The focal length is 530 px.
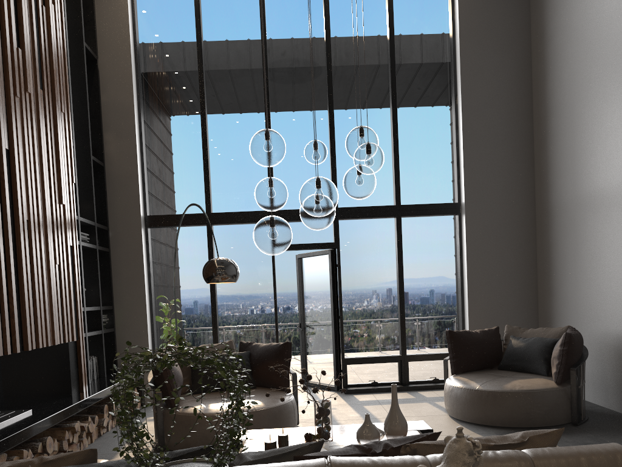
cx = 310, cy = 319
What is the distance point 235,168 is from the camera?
7235 mm

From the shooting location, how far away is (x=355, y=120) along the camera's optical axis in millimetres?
7257

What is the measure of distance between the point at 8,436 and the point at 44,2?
4.06 m

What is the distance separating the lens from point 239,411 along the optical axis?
1.43 metres

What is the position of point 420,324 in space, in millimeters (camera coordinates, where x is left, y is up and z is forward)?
(-1520, -59, 7412)

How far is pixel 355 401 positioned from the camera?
6681mm

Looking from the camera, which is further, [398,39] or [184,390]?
[398,39]

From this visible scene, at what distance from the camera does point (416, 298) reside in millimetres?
7395

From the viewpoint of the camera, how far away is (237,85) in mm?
7184

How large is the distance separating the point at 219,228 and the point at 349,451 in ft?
18.9

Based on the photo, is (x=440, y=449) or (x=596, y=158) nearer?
(x=440, y=449)

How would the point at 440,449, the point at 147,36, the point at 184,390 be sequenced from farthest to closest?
the point at 147,36
the point at 184,390
the point at 440,449

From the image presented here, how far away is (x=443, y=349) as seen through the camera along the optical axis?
7.44 meters

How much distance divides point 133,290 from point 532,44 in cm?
616

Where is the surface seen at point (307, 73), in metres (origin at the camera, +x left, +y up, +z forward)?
(0.05, 3.34, 7.21)

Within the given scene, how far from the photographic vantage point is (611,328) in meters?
5.53

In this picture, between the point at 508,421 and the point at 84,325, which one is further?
the point at 84,325

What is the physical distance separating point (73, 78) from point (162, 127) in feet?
3.95

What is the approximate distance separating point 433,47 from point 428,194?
198 centimetres

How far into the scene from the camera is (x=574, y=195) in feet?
20.1

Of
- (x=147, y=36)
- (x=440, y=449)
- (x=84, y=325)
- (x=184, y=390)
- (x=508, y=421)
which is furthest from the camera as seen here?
(x=147, y=36)

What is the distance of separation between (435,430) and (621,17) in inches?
172

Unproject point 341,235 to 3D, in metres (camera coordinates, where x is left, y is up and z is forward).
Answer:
(-0.42, 1.16, 7.32)
